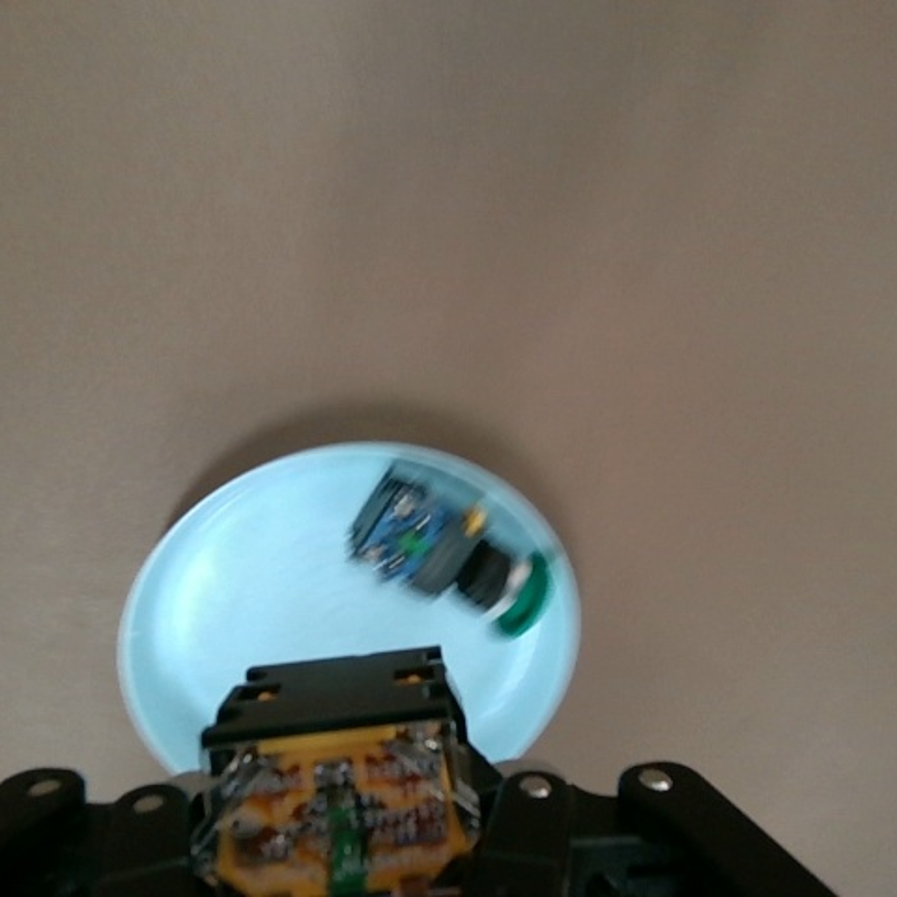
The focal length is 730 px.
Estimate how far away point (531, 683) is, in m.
0.328
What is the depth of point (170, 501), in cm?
28.4
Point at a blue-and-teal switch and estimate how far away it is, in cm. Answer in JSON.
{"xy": [436, 542], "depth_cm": 27.4}
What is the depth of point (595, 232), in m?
0.274
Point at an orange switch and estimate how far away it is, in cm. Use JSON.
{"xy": [337, 778], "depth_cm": 10.6}
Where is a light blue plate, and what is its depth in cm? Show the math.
Position in the image: (251, 582)
Edge pixels: (124, 611), (578, 597)
Size in the image = √((578 - 124)² + (611 - 597)²) = 454 px
Actual size ≈ 18.1 cm
Distance = focal length × actual size / size in the image = 730 × 18.1 / 454 = 29.1 cm
